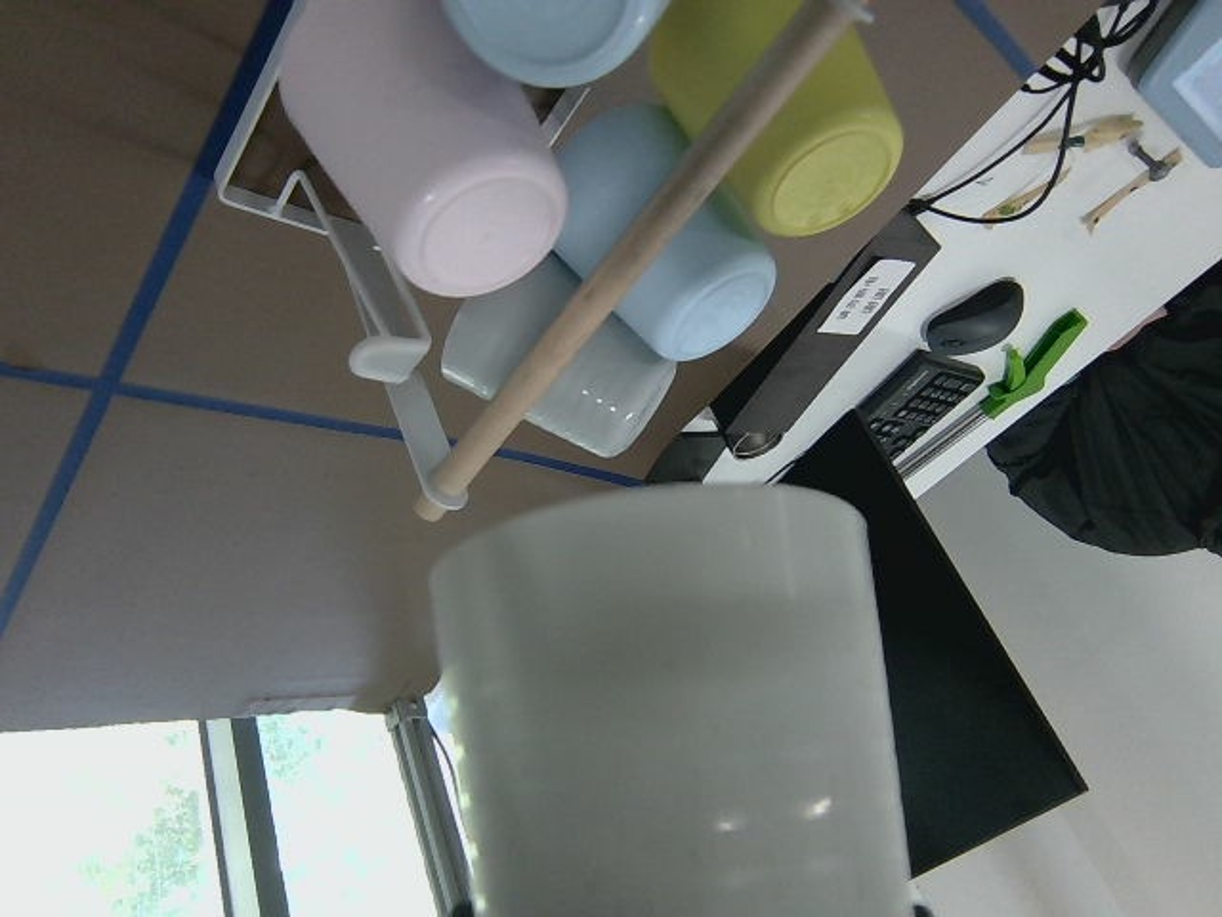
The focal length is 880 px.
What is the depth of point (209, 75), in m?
0.357
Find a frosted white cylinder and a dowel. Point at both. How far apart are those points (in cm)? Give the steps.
Frosted white cylinder: at (663, 679), depth: about 10.0 cm
Dowel: at (600, 291), depth: about 28.5 cm
Gap in the image plane: about 7.9 cm
Depth gap = 28.5 - 10.0 = 18.5 cm
Straight-line distance = sqrt(gap in the image plane^2 + depth gap^2) = sqrt(7.9^2 + 18.5^2) = 20.1 cm
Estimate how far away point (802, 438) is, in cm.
101.2
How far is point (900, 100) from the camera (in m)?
0.510
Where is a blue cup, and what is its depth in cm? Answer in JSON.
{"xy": [545, 42], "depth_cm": 22.3}
